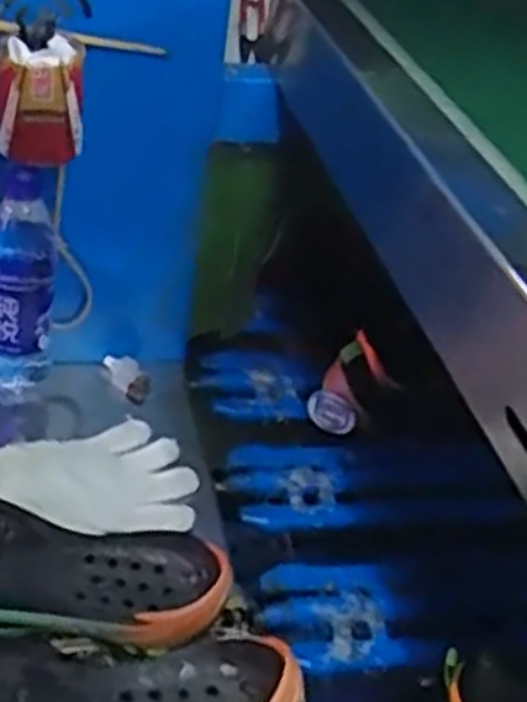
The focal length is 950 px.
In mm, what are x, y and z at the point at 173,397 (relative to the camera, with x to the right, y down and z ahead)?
(-89, 46, 938)

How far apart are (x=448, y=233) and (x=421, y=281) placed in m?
0.04

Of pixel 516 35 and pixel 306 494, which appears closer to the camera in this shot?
pixel 306 494

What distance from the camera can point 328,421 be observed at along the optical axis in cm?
94.1

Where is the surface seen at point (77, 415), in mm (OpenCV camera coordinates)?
(-182, 63, 927)

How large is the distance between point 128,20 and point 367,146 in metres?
0.33

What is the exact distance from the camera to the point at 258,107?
0.80 m

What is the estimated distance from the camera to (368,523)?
87.1cm

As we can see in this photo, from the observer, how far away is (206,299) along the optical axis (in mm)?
994

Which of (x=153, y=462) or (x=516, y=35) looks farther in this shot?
(x=516, y=35)

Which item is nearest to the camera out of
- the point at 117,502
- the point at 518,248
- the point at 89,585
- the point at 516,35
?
the point at 518,248

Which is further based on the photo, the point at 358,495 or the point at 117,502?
the point at 358,495

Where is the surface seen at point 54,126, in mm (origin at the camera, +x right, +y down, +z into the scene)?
(-157, -169, 697)

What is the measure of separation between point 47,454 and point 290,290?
0.38 meters

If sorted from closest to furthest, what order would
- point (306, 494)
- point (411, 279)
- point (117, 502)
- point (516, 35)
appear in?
point (411, 279)
point (117, 502)
point (306, 494)
point (516, 35)

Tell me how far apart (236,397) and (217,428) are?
3.9 centimetres

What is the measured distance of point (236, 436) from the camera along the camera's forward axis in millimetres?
945

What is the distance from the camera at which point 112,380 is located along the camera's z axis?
0.91m

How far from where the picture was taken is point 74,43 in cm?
70.6

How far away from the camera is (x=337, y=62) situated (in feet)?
2.13

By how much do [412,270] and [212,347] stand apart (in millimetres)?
481

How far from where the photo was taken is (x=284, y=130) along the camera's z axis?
808 millimetres
